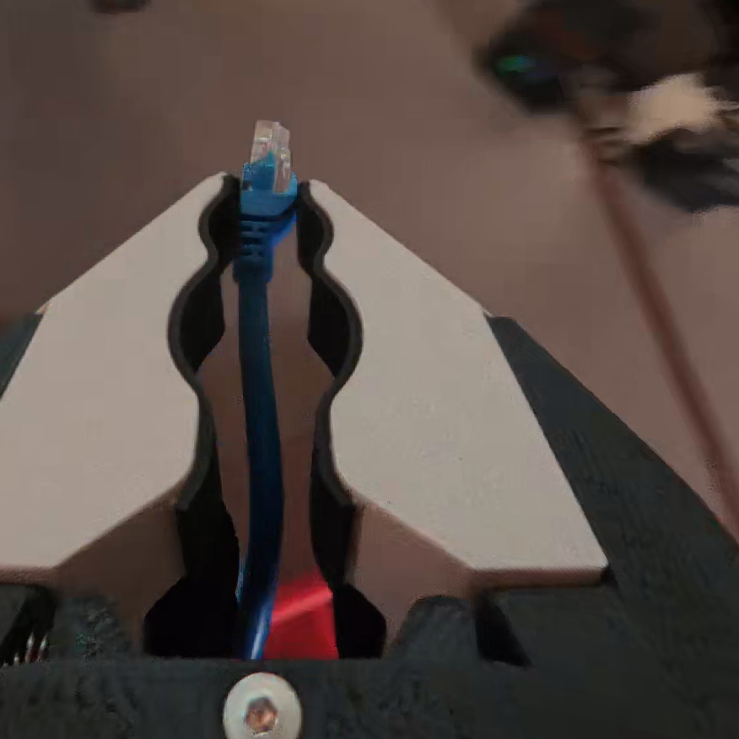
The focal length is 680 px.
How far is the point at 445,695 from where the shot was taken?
58 millimetres

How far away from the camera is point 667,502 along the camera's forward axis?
7.9 centimetres

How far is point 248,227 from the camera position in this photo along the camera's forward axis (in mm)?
132

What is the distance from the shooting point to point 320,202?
4.68 inches

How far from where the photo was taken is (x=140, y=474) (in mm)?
74

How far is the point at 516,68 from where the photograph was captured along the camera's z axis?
53.8cm
